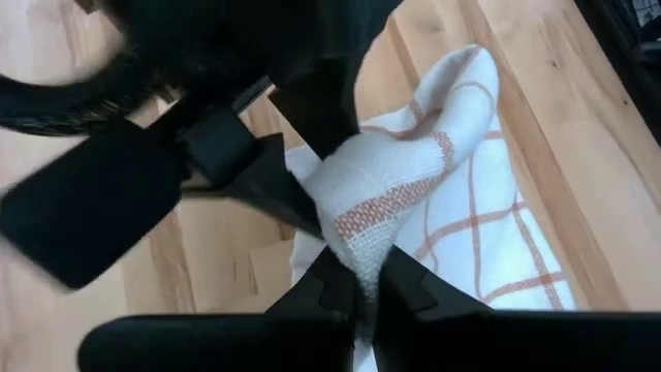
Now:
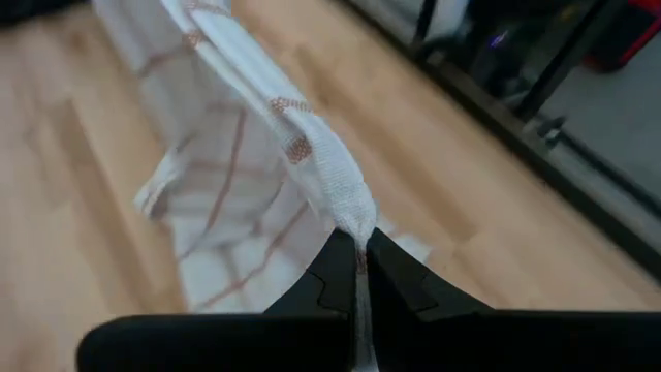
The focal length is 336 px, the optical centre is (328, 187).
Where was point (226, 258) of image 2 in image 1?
hidden
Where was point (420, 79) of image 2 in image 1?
[634, 92]
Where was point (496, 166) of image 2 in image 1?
out of view
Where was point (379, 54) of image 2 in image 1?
[583, 32]
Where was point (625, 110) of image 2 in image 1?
out of view
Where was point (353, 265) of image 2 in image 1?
on the gripper
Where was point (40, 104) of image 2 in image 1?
out of view
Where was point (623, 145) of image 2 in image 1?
out of view
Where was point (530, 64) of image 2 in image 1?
out of view
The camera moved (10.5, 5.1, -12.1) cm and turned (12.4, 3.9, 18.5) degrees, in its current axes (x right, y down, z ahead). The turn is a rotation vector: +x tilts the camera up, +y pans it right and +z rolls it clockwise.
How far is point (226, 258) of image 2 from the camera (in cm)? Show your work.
Same point in image 1: hidden, so can't triangulate
Estimated depth ≈ 33.1 cm
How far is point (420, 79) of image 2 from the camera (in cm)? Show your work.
Same point in image 1: (634, 92)
Lens distortion: small
Without the rotation = (634, 92) rotated by (-12.4, -3.9, -18.5) degrees = (549, 91)
Parallax in x = 549 - 420 = 129 px
Pixels from centre = 549 - 328 = 221 px
Depth = (focal length * move right - pixels from centre * move ahead) / parallax = (336 * 10.5 - 221 * (-12.1)) / 129 = (3528 - (-2674.1)) / 129 = 6202.1 / 129 = 48.1 cm
